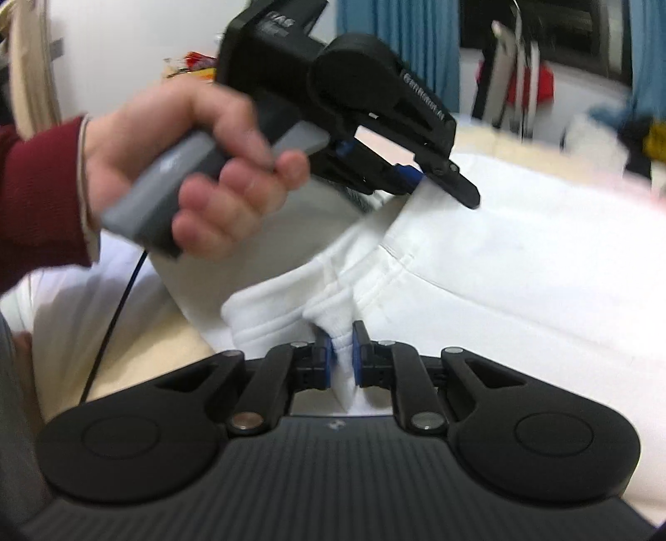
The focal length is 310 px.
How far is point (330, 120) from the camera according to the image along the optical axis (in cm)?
16.7

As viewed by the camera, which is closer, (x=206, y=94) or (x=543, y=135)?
(x=206, y=94)

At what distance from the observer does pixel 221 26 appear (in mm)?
1395

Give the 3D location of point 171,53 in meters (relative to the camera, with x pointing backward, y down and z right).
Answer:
(-1.309, -1.224, -0.983)

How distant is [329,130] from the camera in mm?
173

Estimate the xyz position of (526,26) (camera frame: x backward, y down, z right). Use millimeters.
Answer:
(-803, -949, 745)

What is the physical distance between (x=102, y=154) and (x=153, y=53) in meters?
1.87

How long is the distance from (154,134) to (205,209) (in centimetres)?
5.0

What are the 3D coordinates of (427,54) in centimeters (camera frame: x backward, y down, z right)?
(-143.1, -118.4, 49.2)

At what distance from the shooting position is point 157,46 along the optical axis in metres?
1.23

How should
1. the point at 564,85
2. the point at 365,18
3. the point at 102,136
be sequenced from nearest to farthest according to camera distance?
the point at 102,136, the point at 564,85, the point at 365,18

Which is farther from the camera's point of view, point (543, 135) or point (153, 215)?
point (543, 135)

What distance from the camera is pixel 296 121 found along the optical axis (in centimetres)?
16.3

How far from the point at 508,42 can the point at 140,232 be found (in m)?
1.20

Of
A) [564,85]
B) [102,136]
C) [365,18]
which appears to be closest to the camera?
[102,136]

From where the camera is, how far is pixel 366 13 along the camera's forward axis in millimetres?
1517

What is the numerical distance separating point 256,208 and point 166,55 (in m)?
1.91

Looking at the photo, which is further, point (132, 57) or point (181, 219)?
point (132, 57)

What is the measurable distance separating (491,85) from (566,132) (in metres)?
0.42

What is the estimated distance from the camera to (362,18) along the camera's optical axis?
1.56 meters

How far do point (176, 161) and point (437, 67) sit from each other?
1792mm

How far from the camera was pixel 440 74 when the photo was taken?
57.12 inches

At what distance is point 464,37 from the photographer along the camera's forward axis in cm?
139.8
